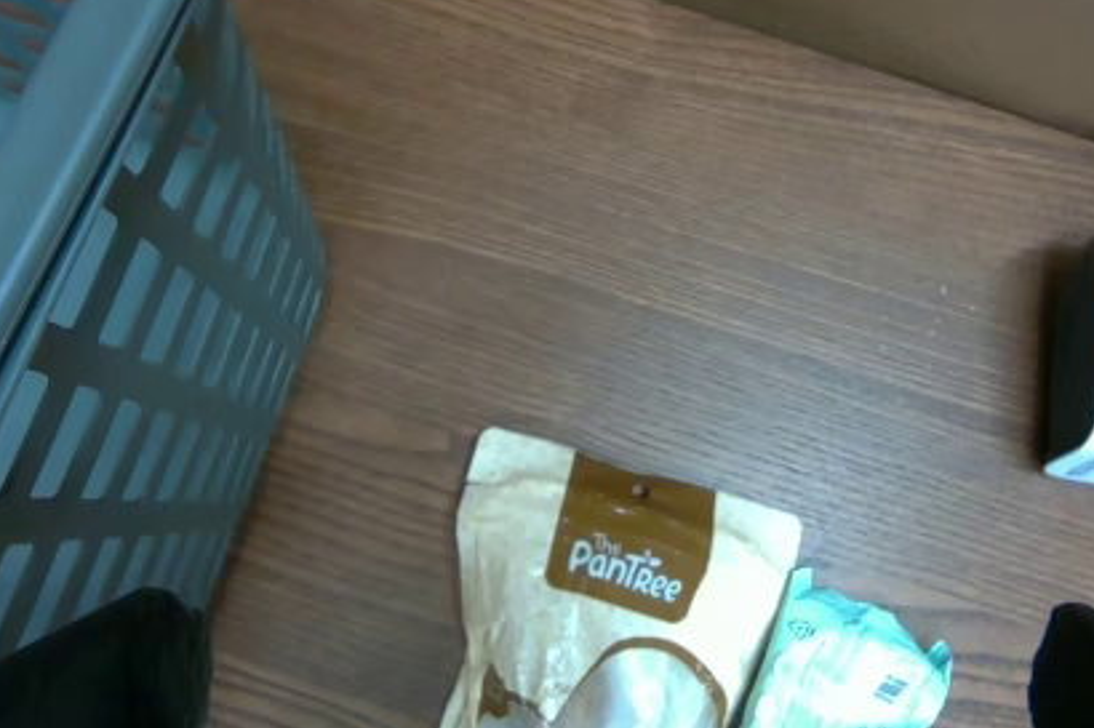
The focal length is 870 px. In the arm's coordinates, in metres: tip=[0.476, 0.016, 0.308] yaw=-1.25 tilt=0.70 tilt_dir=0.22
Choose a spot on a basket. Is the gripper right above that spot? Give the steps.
Basket: pixel (44, 257)
Where the gripper would land: (552, 573)
Gap right in the image ≈ -0.086 m
Gap up in the image ≈ 0.053 m
Image right, in the arm's axes = (cos(yaw), sin(yaw)) = (cos(-1.25), sin(-1.25)) = (0.315, -0.949)
Image up, in the arm's axes = (-sin(yaw), cos(yaw)) = (0.949, 0.315)
Move = gap right × image right + gap up × image up = -0.086 × (0.315, -0.949) + 0.053 × (0.949, 0.315) = (0.023, 0.098) m
Goal = tip + move = (0.476, 0.016) + (0.023, 0.098) = (0.499, 0.114) m
Distance to move = √(0.023² + 0.098²) = 0.101 m
Lined up (within 0.02 m)? 0.101 ≥ 0.02, so no
